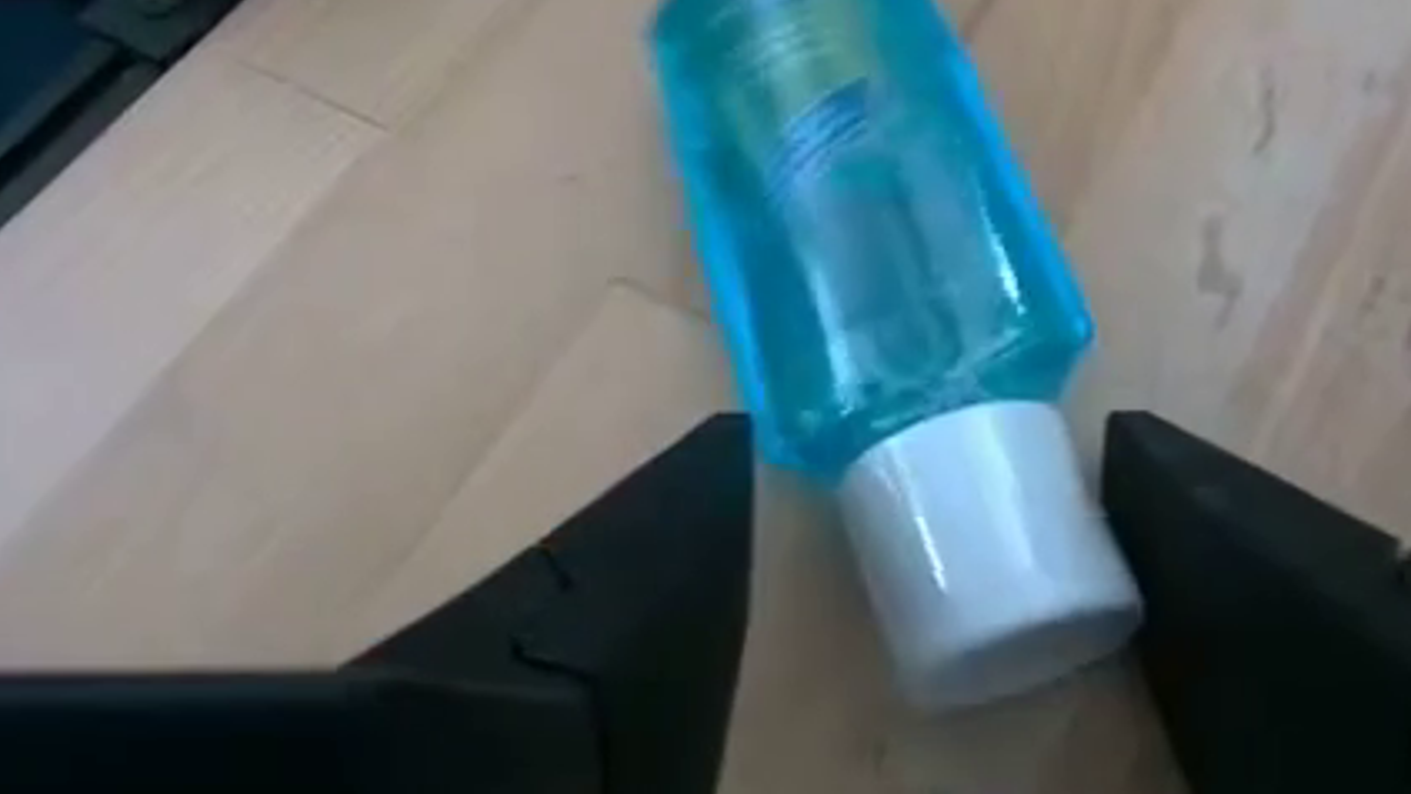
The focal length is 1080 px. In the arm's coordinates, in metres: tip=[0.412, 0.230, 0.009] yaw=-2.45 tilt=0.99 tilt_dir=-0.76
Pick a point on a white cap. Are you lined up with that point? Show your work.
White cap: pixel (985, 538)
Going straight down, the gripper lands at: (925, 450)
Gap right in the picture ≈ 0.005 m
Gap up in the picture ≈ -0.014 m
Picture right, in the arm's axes = (cos(yaw), sin(yaw)) = (cos(-2.45), sin(-2.45)) = (-0.770, -0.638)
Picture up, in the arm's axes = (-sin(yaw), cos(yaw)) = (0.638, -0.770)
Move = gap right × picture right + gap up × picture up = 0.005 × (-0.770, -0.638) + (-0.014) × (0.638, -0.770) = (-0.013, 0.008) m
New position = tip + move = (0.412, 0.230) + (-0.013, 0.008) = (0.399, 0.238) m
Length of the move = √((-0.013)² + 0.008²) = 0.015 m
Lined up (within 0.02 m)? 0.015 < 0.02, so yes
